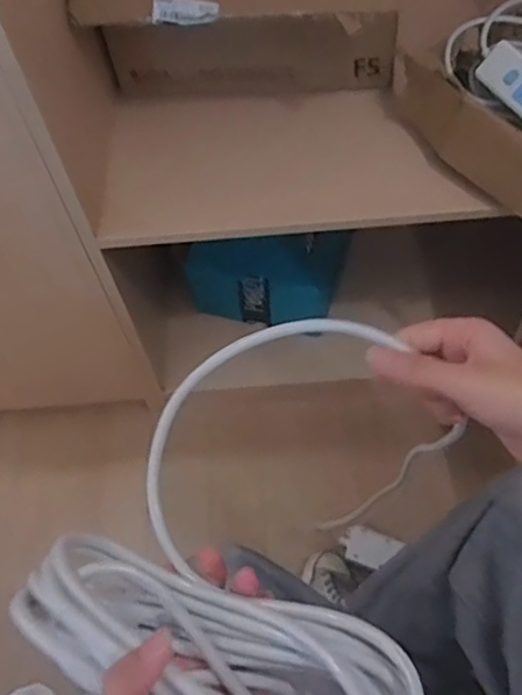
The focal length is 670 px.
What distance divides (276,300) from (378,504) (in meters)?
0.369

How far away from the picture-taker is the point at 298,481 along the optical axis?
3.584 ft

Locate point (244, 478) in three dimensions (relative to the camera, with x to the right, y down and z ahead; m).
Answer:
(-0.026, 0.213, 1.118)

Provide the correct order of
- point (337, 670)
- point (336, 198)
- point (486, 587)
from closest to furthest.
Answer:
point (337, 670), point (486, 587), point (336, 198)

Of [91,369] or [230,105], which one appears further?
[91,369]

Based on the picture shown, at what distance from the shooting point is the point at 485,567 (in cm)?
57.9

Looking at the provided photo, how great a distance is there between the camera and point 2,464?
119.4 cm

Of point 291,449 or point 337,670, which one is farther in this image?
point 291,449

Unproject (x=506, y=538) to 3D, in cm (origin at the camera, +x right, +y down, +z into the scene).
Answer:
(20.4, 15.8, 56.4)

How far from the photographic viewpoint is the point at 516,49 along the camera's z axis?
0.778 meters

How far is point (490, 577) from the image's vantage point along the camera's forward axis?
0.574 meters

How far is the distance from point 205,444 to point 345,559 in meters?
0.288

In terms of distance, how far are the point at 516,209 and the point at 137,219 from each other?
464 millimetres

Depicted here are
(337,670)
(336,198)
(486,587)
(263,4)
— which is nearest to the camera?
(337,670)

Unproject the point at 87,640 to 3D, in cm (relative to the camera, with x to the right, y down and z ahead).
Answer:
(-8.4, 14.2, 33.9)

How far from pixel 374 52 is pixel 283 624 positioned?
745 mm

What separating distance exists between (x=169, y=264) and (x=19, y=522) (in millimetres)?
506

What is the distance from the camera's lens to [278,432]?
1.097 meters

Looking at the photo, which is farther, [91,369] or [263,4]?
[91,369]

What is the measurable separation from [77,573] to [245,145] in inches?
26.64

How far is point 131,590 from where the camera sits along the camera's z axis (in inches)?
14.36

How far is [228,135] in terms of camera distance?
90.7cm

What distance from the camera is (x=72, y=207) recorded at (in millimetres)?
767
